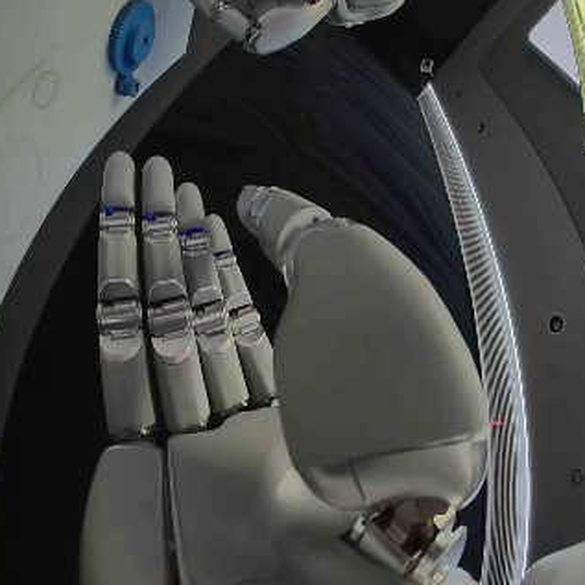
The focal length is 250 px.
<question>How far is the surface at (464, 194) located from the surface at (362, 63)? In m, please.</question>
<answer>1.34</answer>
<question>Determine whether the surface at (449, 126) is positioned farther from the camera than the surface at (131, 19). Yes or no?</question>
<answer>yes</answer>
<question>Need depth of the surface at (447, 76) from the camera. In m, please.</question>
<answer>2.09</answer>
<question>So is the surface at (401, 128) further from the camera than 1 metre, would you say? Yes or no?</question>
<answer>yes</answer>
<question>In this photo, does the surface at (436, 246) lie less than 0.8 metres from the point the shot was taken from? Yes or no?</question>
<answer>no</answer>
